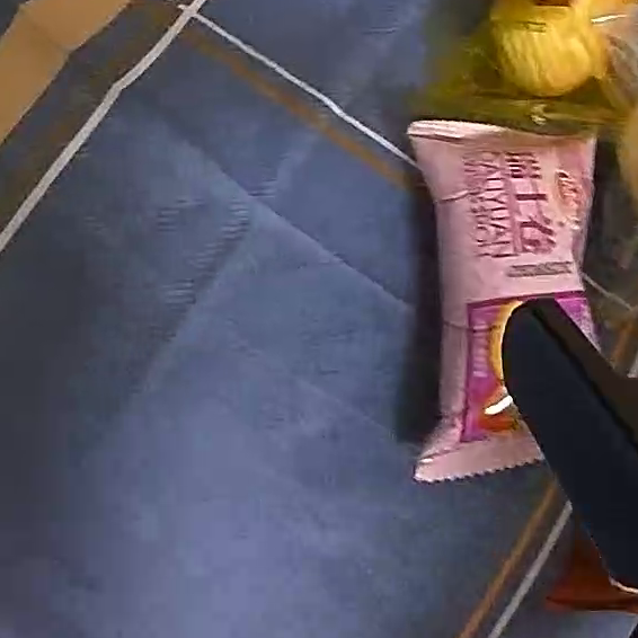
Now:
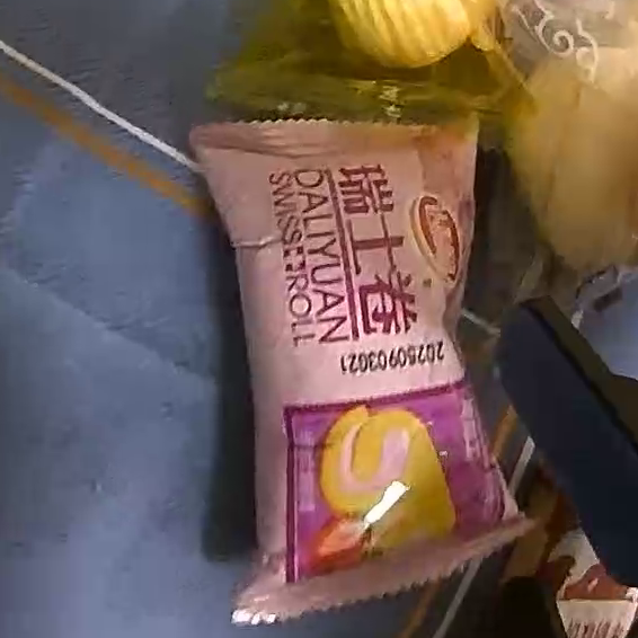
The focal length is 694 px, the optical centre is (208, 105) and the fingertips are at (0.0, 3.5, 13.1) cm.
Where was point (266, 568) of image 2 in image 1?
[445, 426]
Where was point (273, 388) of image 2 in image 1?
[459, 291]
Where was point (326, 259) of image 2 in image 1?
[498, 205]
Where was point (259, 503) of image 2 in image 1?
[442, 386]
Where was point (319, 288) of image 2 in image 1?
[493, 222]
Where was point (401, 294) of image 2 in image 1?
[545, 229]
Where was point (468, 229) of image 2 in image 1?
[588, 197]
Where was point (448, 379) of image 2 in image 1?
[575, 287]
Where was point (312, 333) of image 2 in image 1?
[488, 251]
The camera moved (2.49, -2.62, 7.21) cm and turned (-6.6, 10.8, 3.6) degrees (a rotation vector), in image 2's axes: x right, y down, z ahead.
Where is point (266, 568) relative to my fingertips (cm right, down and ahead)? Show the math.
Match in image 1: (445, 426)
Lens distortion: too large to triangulate
Depth ≈ 11.2 cm
Right of the camera ≈ 1.1 cm
Down from the camera ≈ 8.9 cm
From the fingertips = (right, down, depth) - fingertips = (1.1, 8.9, 11.2) - (0.0, 3.5, 13.1) = (1.1, 5.4, -1.9) cm
If I closed now, would that point be between the fingertips? no
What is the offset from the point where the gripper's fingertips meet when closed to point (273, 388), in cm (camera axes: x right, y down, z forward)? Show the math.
Match in image 1: (459, 291)
Lens distortion: significant, but it mostly cancels in the depth
Corrected for the turn = (459, 291) rotated by (6.6, -10.8, -3.6) degrees = (323, 190)
Shift in y = 190 - 388 = -198 px
Pixels from centre = 190 - 105 = 85 px
Depth = (focal length · move down - pixels from centre · move ahead) / shift = (694 · (-2.62) - 85 · 7.21) / (-198) = (-1818.28 - 612.85) / (-198) = -2431.13 / (-198) = 12.3 cm
Right of the camera ≈ 1.2 cm
Down from the camera ≈ 5.3 cm
From the fingertips = (right, down, depth) - fingertips = (1.2, 5.3, 12.3) - (0.0, 3.5, 13.1) = (1.2, 1.8, -0.8) cm
If I closed now, would that point be between the fingertips? maybe
